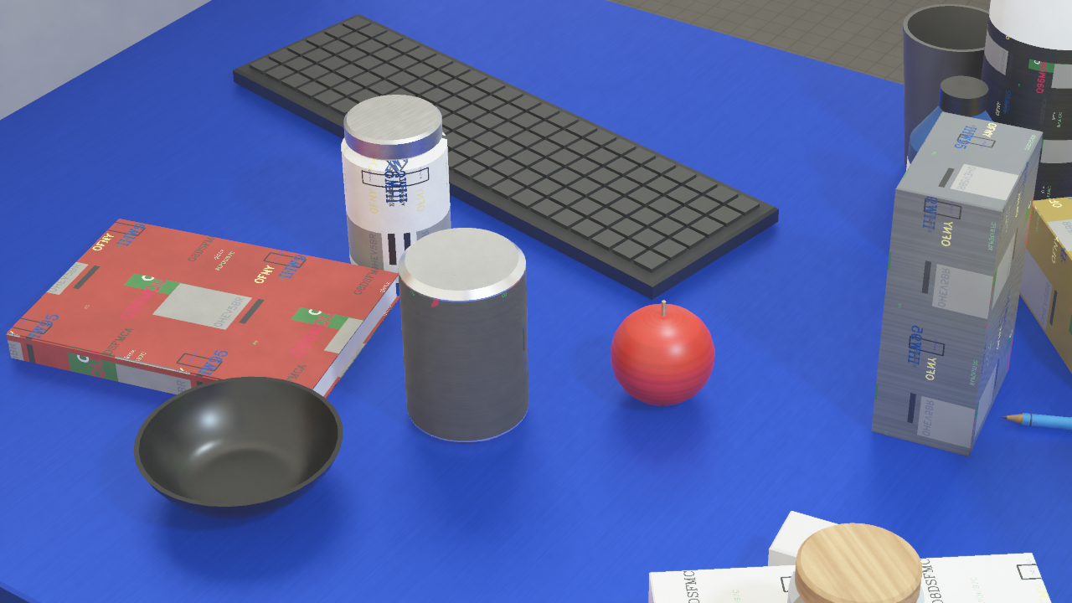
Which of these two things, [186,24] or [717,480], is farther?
[186,24]

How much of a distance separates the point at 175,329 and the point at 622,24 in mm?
537

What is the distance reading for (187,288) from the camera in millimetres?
1322

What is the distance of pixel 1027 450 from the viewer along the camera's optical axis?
120.5cm

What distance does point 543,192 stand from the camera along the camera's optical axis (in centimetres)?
141.8

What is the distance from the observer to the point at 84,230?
1.417 meters

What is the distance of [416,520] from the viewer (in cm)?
116.1

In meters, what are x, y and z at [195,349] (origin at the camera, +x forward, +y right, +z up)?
(1.267, -0.211, -0.030)

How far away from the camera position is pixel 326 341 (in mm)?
1272

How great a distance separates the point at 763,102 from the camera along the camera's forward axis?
1.552 metres

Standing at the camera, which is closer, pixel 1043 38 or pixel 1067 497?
pixel 1067 497

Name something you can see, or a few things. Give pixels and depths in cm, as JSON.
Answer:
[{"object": "book", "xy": [203, 312], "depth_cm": 129.9}, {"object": "can", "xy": [465, 334], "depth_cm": 116.7}]

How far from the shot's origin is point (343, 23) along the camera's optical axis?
64.28 inches

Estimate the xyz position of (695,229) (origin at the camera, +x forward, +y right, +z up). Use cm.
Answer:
(137.7, 10.7, 4.9)

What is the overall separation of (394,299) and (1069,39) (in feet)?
1.509

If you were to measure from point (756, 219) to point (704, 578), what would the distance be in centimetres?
39.5

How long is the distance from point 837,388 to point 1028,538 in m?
0.166
